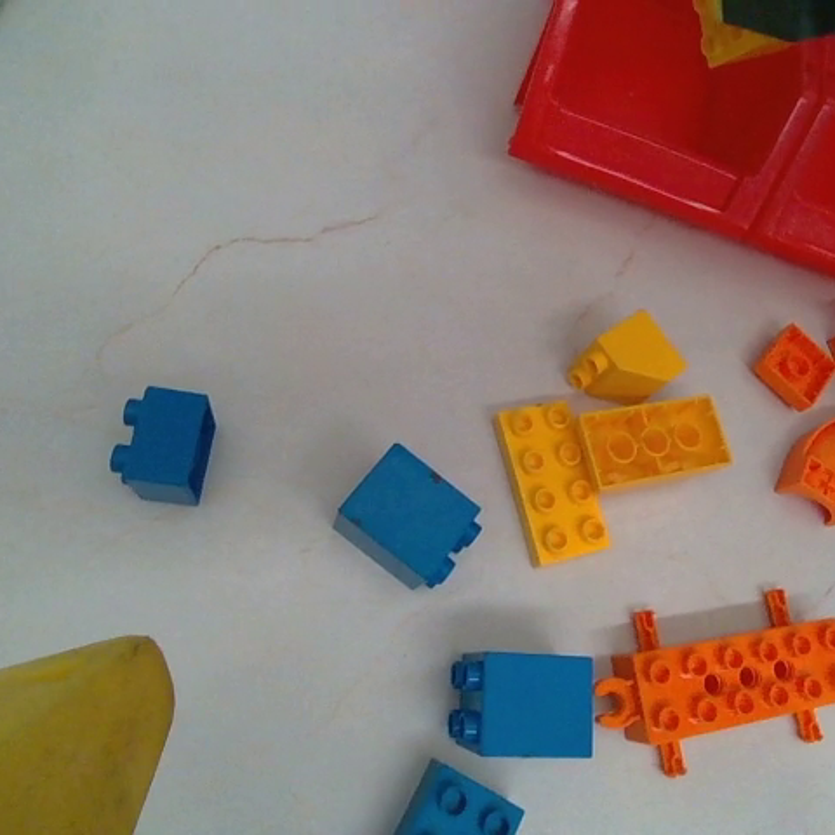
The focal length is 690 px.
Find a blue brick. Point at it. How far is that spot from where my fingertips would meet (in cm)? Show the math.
Where the fingertips would meet: pixel (509, 671), depth ~ 9.4 cm
Blue brick: pixel (406, 517), depth ~ 23.0 cm
Forward = object depth - fingertip depth = 23.0 - 9.4 = 13.6 cm
Right of the fingertips ~ -3.3 cm
Down from the fingertips ~ -0.1 cm
Total distance = sqrt(forward**2 + right**2 + down**2) = sqrt(13.6**2 + (-3.3)**2 + (-0.1)**2) = 14.0 cm
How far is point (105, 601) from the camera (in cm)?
22.4
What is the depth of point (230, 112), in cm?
29.9
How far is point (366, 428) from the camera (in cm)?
26.9
